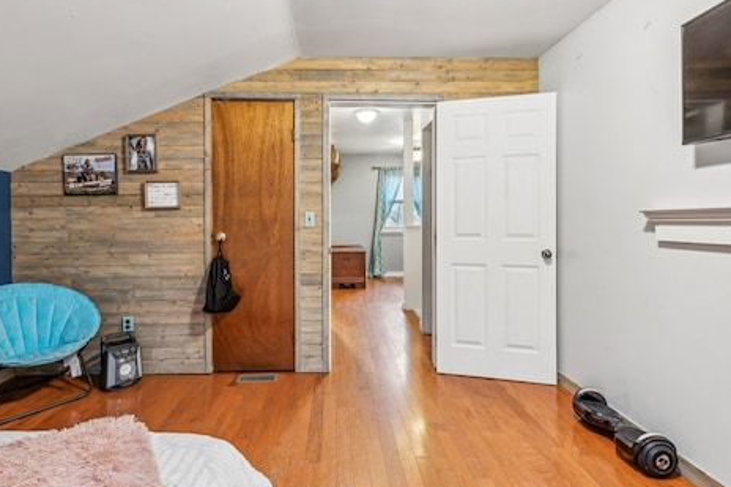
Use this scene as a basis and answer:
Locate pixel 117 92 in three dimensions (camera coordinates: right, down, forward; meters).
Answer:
(-1.58, -0.97, 2.50)

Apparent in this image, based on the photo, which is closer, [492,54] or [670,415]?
[670,415]

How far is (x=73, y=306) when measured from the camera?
8.90 ft

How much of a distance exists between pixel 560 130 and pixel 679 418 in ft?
5.97

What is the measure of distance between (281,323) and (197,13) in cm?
215

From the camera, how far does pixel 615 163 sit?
2.39 meters

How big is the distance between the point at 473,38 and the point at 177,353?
3.12 metres

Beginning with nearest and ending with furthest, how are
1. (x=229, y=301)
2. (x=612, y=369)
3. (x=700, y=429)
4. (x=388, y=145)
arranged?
(x=700, y=429)
(x=612, y=369)
(x=229, y=301)
(x=388, y=145)

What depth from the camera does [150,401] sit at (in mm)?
2660

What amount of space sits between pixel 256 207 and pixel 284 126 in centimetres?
65

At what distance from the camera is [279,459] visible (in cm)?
204

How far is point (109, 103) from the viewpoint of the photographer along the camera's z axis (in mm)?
2580

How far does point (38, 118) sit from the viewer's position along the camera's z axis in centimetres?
241

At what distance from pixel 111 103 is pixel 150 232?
0.95m

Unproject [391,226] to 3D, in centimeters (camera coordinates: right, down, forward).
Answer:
(49, -36, 823)

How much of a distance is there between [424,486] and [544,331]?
1.54m

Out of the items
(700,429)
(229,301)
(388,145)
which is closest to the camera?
(700,429)

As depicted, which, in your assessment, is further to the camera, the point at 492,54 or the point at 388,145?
the point at 388,145

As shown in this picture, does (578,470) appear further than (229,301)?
No

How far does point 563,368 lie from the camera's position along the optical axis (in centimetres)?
299

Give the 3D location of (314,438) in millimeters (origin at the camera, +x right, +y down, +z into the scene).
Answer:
(-276, 1017, 2235)

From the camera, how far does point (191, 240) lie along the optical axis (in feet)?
10.0

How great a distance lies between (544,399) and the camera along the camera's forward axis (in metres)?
2.79
